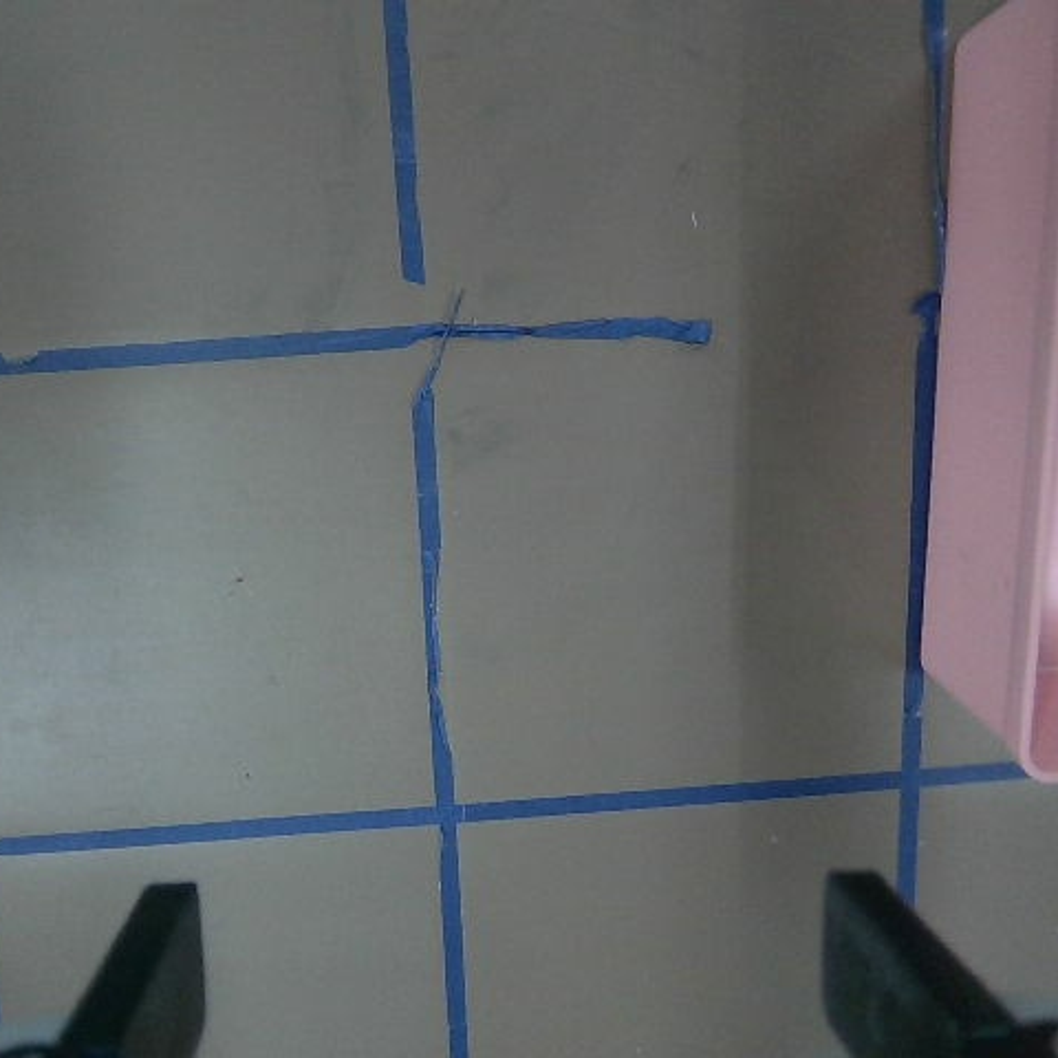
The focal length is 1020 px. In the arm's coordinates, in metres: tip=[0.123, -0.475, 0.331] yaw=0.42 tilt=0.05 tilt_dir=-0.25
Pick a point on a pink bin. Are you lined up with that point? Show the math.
Pink bin: pixel (1030, 505)
Spot straight below the gripper: (436, 563)
Error right in the image ≈ 0.227 m
Error up in the image ≈ 0.031 m
Image right, in the arm's axes = (cos(yaw), sin(yaw)) = (cos(0.42), sin(0.42)) = (0.913, 0.408)
Image up, in the arm's axes = (-sin(yaw), cos(yaw)) = (-0.408, 0.913)
Move = error right × image right + error up × image up = 0.227 × (0.913, 0.408) + 0.031 × (-0.408, 0.913) = (0.195, 0.121) m
Goal = tip + move = (0.123, -0.475) + (0.195, 0.121) = (0.318, -0.354) m
Distance to move = √(0.195² + 0.121²) = 0.229 m
Lined up (within 0.02 m)? 0.229 ≥ 0.02, so no
